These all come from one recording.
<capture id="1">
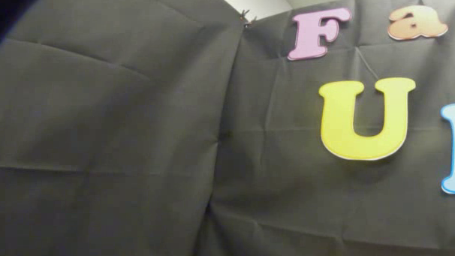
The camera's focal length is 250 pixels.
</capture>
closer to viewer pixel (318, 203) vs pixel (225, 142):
pixel (318, 203)
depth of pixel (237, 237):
90.4 cm
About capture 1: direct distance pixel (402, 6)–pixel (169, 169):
142.4 cm
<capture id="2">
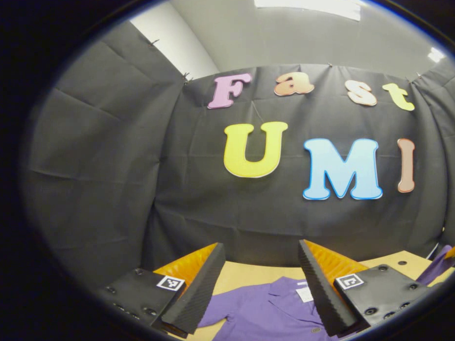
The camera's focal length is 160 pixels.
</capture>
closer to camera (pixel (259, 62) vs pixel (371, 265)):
pixel (371, 265)
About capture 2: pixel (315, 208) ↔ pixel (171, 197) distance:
83.4 cm
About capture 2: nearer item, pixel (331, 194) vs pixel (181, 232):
pixel (331, 194)
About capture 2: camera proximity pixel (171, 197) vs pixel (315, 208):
pixel (315, 208)
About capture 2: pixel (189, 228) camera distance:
84.0 cm
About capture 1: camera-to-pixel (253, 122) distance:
108.6 cm
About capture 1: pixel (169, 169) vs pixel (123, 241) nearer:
pixel (123, 241)
